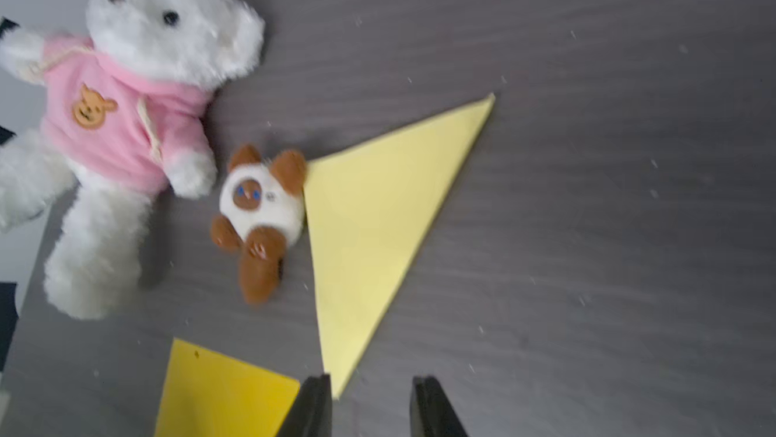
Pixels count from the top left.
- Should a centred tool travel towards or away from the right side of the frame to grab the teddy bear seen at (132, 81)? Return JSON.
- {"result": "away from"}
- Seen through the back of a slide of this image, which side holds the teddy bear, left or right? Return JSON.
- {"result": "right"}
